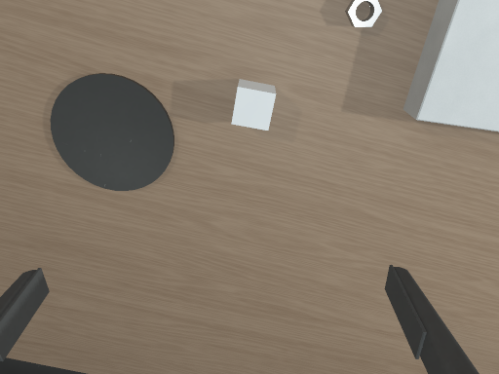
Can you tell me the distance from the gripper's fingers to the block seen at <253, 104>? 0.185 meters.
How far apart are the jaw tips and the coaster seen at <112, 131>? Estimated at 0.235 meters.
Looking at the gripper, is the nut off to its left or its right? Right, I think.
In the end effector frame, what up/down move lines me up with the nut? Go 0.046 meters up.
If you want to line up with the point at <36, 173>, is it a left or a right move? Left, judging by the image.
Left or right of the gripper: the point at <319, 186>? Right, I think.
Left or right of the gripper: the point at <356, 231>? Going by the photo, right.
